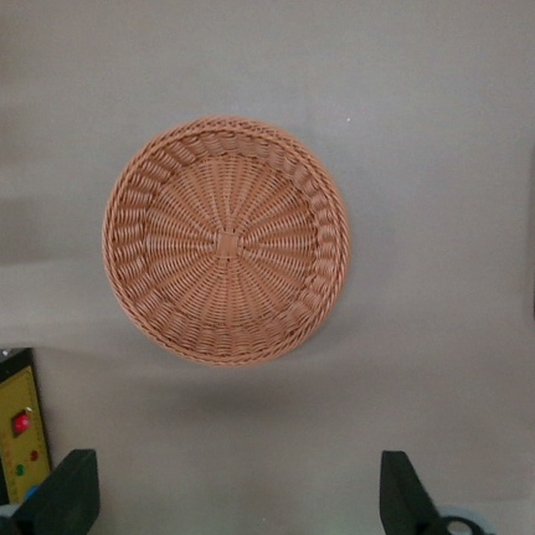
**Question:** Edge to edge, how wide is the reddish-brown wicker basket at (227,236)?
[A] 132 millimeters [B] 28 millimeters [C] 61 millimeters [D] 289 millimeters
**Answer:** [D] 289 millimeters

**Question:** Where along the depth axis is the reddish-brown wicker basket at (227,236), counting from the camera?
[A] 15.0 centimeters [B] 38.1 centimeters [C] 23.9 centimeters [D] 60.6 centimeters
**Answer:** [D] 60.6 centimeters

